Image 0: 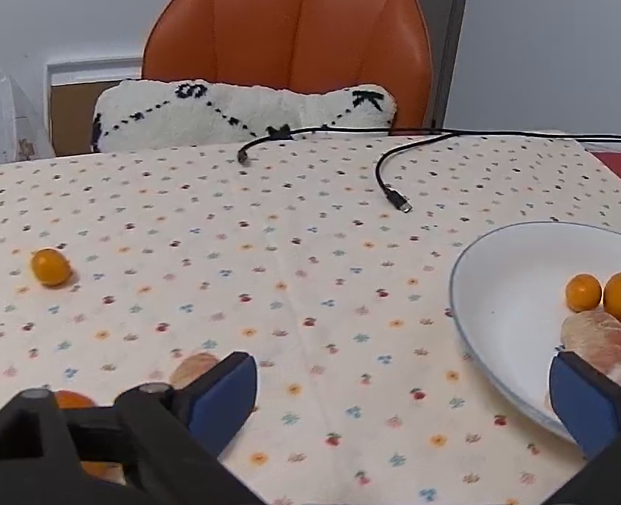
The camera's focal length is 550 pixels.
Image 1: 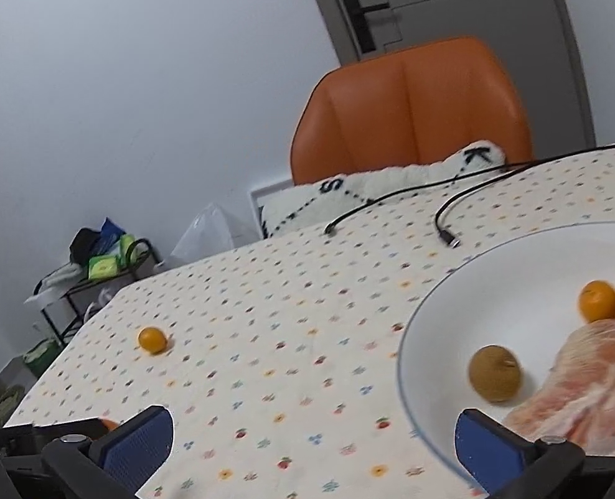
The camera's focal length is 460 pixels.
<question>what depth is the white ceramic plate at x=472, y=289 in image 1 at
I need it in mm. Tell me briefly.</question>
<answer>258mm, roughly.</answer>
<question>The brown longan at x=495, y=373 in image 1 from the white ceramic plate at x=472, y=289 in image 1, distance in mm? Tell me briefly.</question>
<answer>71mm</answer>
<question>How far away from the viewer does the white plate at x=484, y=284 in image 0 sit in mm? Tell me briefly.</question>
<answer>It's roughly 324mm from the lens.</answer>
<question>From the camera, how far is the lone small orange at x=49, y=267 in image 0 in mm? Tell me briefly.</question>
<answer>331mm or so.</answer>
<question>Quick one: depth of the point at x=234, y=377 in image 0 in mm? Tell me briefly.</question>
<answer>The camera is 132mm from the point at x=234, y=377 in image 0.</answer>
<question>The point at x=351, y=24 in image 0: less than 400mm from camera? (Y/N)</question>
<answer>N</answer>
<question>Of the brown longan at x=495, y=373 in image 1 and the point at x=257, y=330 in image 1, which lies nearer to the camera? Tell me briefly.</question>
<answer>The brown longan at x=495, y=373 in image 1 is in front.</answer>
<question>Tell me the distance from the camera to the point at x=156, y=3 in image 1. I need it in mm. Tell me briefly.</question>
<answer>Maybe 1549mm.</answer>
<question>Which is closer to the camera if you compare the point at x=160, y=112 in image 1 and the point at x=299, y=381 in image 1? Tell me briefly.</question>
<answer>The nearer one is the point at x=299, y=381 in image 1.</answer>
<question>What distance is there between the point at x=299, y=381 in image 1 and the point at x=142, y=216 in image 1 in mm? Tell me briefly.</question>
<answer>About 1805mm.</answer>
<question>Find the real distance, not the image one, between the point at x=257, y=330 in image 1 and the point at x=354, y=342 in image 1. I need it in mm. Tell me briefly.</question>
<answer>That's roughly 97mm.</answer>
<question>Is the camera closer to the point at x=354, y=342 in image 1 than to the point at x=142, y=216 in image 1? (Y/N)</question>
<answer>Y</answer>
